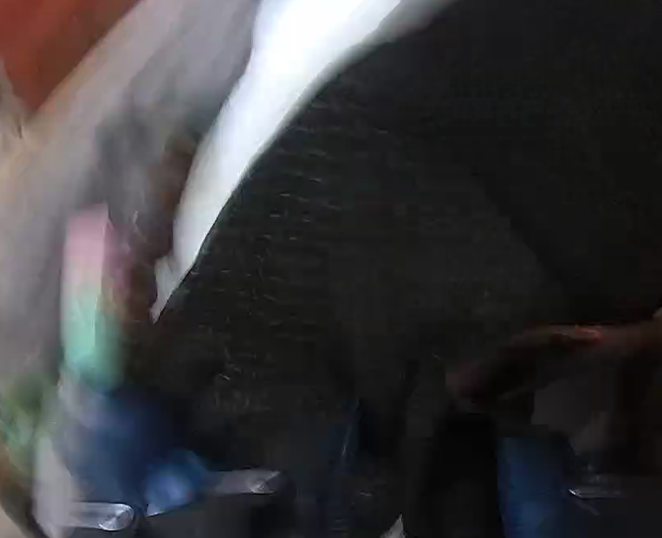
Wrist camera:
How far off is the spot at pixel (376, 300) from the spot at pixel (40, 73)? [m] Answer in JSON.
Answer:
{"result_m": 1.411}
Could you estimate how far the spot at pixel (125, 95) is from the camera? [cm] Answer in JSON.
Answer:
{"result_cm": 26.8}
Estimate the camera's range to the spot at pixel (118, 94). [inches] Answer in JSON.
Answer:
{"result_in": 10.7}
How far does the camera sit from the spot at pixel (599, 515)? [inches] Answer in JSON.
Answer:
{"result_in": 2.4}
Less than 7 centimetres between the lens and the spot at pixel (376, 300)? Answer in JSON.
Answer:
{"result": false}
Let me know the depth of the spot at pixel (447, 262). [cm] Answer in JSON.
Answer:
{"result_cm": 9.3}
